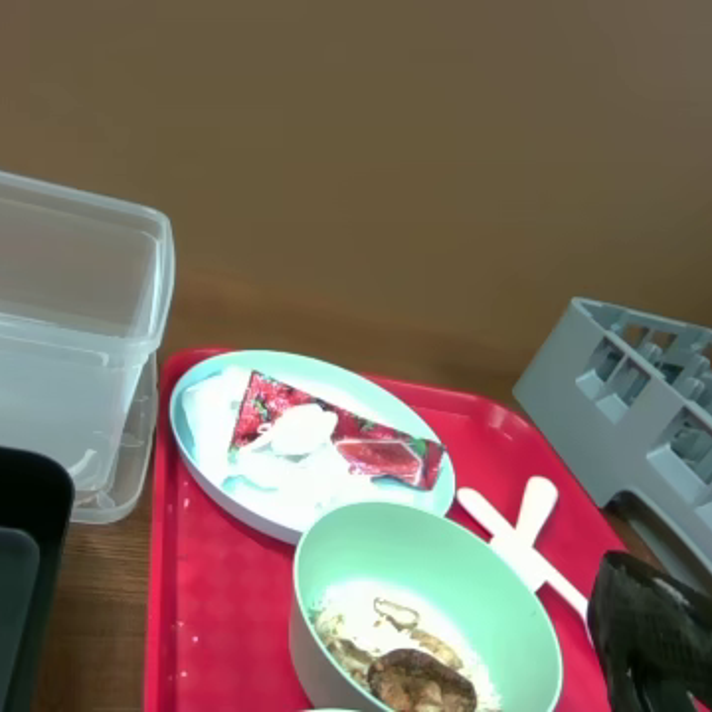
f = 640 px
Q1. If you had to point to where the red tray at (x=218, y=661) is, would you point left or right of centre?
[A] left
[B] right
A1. A

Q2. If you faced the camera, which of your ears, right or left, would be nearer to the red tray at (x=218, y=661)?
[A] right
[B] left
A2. A

